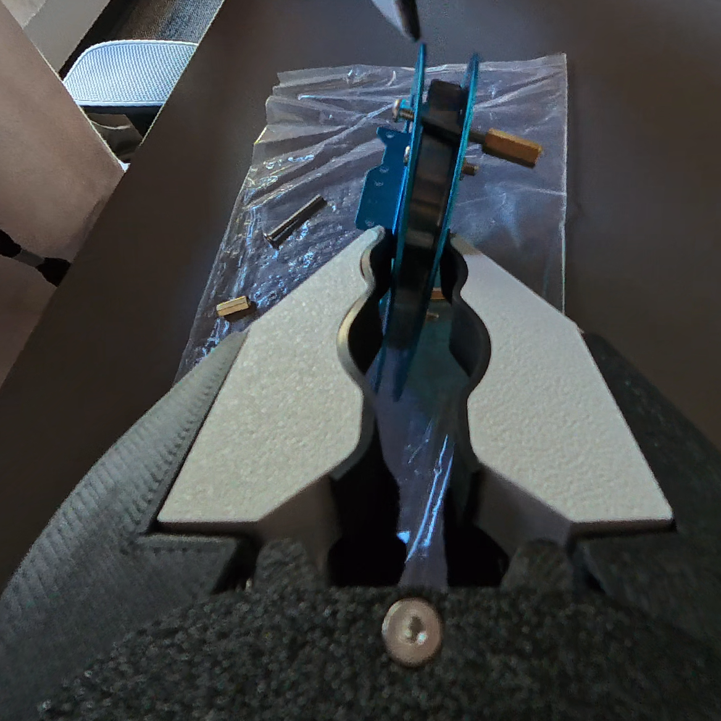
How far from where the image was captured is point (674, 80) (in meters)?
0.23

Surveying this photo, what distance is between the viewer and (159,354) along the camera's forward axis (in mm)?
258

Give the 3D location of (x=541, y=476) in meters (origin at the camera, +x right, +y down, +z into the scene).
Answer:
(0.025, 0.015, 0.069)

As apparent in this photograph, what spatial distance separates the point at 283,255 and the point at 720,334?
20.3 cm

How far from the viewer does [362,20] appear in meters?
0.30

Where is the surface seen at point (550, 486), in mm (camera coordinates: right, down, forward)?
(26, 17, 68)

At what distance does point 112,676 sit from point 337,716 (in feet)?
0.07

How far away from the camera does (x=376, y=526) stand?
0.665 ft

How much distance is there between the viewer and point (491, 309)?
0.10 meters

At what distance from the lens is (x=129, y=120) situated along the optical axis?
2.136 ft

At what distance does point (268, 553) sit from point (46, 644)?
0.02 metres

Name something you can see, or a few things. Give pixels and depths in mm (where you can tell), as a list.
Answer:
- clear plastic bag (509, 209)
- blue disc assembly (426, 209): 117 mm

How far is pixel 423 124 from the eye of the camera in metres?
0.12

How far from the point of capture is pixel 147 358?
25.8 centimetres
